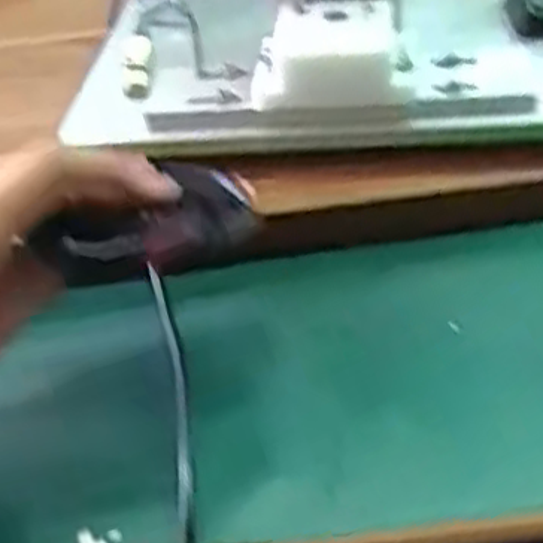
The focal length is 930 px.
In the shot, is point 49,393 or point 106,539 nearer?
point 106,539

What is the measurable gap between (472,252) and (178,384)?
0.172 metres

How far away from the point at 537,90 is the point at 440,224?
8.6 cm

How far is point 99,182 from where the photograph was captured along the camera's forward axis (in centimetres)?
38.6

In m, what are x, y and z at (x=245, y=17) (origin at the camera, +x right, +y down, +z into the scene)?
(-0.016, -0.156, 0.586)

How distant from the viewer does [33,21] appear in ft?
2.614

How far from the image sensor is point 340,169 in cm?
49.7

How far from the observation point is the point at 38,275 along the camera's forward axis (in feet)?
1.139

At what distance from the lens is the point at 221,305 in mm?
475

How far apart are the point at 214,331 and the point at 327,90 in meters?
0.138

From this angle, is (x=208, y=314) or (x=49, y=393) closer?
(x=49, y=393)

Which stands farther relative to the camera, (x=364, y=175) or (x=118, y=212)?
(x=364, y=175)

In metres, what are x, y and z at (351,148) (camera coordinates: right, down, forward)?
(0.042, -0.065, 0.497)

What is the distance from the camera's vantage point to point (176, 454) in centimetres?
38.1

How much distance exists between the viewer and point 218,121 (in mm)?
502

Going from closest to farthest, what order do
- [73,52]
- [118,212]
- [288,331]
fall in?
[118,212] < [288,331] < [73,52]

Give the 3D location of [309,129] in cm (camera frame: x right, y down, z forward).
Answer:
(2.0, -7.4, 49.5)

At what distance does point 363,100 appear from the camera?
1.596 ft

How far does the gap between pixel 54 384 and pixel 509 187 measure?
24.7 cm

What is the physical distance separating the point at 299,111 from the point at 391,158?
5.4cm

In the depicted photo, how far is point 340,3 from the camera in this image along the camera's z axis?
0.503 metres

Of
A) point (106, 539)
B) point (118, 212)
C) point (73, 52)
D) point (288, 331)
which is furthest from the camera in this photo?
point (73, 52)

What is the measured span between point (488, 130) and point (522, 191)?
0.121 feet
